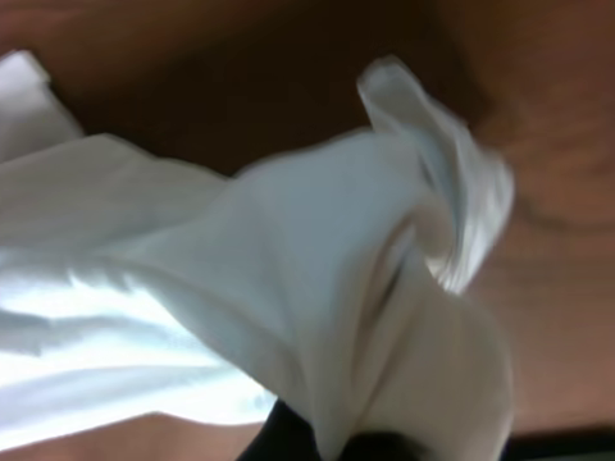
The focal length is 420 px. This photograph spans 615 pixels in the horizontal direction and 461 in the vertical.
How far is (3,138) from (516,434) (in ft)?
1.462

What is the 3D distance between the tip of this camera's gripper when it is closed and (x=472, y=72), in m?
0.223

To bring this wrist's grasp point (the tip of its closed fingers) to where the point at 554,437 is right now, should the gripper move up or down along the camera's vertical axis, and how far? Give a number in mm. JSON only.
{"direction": "down", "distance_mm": 131}

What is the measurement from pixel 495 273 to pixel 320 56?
0.187 meters

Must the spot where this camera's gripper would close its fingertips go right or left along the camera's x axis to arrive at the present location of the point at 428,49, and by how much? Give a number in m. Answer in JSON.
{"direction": "right", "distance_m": 0.069}

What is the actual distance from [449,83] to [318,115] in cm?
8.3

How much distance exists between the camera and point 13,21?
275 millimetres

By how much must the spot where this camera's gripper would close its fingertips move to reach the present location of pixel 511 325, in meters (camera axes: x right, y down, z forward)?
(0.145, 0.035, 0.201)

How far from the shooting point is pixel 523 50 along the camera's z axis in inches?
9.44

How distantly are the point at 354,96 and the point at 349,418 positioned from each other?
0.229 m

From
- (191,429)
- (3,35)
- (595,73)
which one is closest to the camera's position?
(595,73)

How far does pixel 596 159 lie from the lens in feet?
0.829

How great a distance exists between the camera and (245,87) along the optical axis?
269mm

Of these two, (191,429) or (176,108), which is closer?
(176,108)

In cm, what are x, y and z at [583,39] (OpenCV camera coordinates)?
(16.2, -11.2, 23.3)

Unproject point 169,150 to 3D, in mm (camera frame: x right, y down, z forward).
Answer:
(-94, -55, 290)

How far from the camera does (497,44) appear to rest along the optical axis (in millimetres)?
241

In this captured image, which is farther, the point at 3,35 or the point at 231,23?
the point at 3,35

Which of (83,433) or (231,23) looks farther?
(83,433)

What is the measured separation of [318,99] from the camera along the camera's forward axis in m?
0.265

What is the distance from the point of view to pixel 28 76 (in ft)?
0.934

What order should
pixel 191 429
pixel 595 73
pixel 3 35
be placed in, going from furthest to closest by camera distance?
pixel 191 429 → pixel 3 35 → pixel 595 73

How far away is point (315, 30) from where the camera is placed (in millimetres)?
252

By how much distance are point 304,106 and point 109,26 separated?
134 mm

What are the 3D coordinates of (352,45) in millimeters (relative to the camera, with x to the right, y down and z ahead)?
(28, -113, 252)

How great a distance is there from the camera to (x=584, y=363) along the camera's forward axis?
0.297 meters

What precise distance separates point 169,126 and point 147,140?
1.9 centimetres
